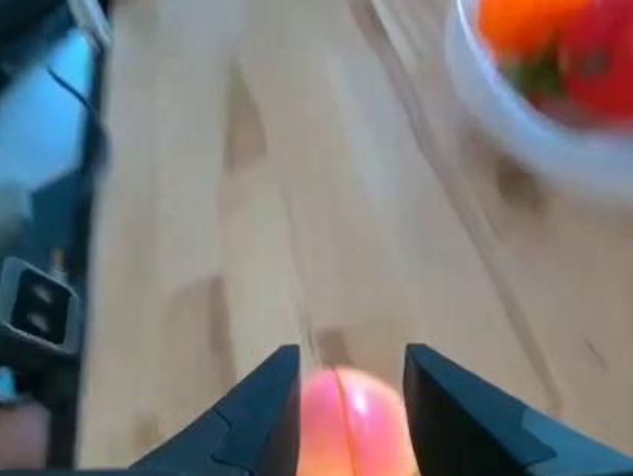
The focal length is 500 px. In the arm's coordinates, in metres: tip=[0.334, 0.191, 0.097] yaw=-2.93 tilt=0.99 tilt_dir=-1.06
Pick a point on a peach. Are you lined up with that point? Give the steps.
Peach: pixel (351, 448)
Where the gripper would land if lowered vertically: (447, 465)
Gap right in the image: about -0.023 m
Gap up in the image: about -0.001 m
Image right, in the arm's axes = (cos(yaw), sin(yaw)) = (cos(-2.93), sin(-2.93)) = (-0.978, -0.210)
Image up, in the arm's axes = (-sin(yaw), cos(yaw)) = (0.210, -0.978)
Move = gap right * image right + gap up * image up = -0.023 * (-0.978, -0.210) + (-0.001) * (0.210, -0.978) = (0.022, 0.006) m
Target = tip + move = (0.334, 0.191) + (0.022, 0.006) = (0.356, 0.197) m
Length of the move = sqrt(0.022^2 + 0.006^2) = 0.023 m
Lined up (within 0.02 m)? 0.023 >= 0.02, so no
